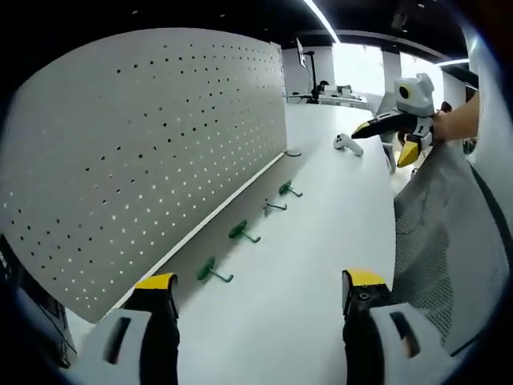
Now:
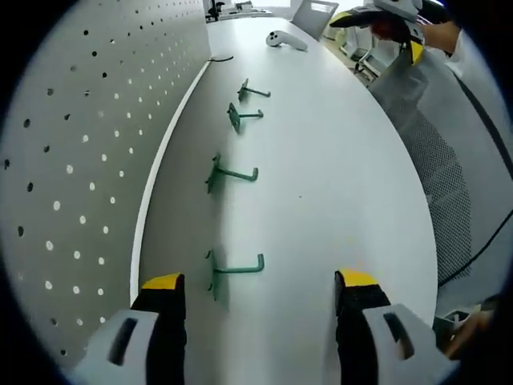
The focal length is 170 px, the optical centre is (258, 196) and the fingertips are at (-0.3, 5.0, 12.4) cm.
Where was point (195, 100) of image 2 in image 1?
[250, 188]
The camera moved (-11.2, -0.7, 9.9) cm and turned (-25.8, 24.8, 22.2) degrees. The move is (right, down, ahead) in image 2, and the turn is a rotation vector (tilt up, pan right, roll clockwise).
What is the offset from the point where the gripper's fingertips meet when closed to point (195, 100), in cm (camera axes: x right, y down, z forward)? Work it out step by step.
In image 1: (250, 188)
Lens distortion: too large to triangulate
Depth by eye ≈ 22.9 cm
Right of the camera ≈ -10.1 cm
Down from the camera ≈ -15.4 cm
Offset = (right, down, depth) - fingertips = (-10.1, -15.4, 22.9) - (-0.3, 5.0, 12.4) = (-9.8, -20.4, 10.5) cm
Would closing now pinch that exact spot? no
